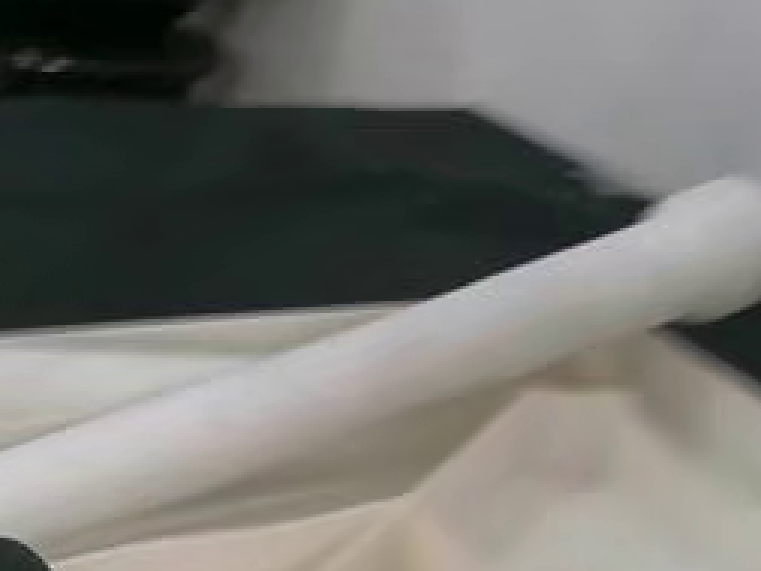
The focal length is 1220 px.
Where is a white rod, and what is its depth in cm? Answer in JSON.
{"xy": [705, 250], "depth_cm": 43.3}
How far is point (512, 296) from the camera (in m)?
0.422
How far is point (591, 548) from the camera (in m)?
0.386
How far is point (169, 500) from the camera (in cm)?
35.2
